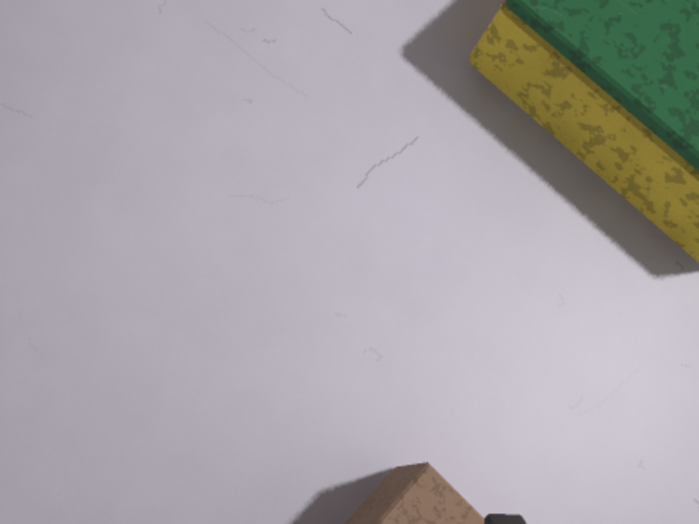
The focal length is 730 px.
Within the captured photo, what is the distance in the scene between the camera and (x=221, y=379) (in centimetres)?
20.7

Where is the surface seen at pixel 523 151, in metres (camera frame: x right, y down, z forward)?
(0.059, -0.038, 0.252)

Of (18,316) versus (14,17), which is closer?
(18,316)

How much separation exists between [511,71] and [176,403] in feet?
0.495

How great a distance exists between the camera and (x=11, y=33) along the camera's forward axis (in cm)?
22.5

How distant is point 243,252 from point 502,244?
0.275 feet

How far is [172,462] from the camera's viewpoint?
0.647ft

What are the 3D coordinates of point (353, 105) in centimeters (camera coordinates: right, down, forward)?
(0.1, -5.2, 24.3)

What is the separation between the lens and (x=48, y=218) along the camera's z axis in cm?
21.0

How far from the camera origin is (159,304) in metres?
0.210

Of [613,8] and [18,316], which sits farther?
[613,8]

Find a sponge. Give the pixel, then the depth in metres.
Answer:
(661, 104), 0.222 metres

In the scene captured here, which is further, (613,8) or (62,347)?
(613,8)

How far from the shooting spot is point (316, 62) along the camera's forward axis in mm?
246

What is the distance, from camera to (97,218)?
213 millimetres

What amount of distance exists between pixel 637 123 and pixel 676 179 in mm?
22

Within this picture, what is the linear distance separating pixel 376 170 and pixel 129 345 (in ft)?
0.312

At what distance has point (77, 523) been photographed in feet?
0.616
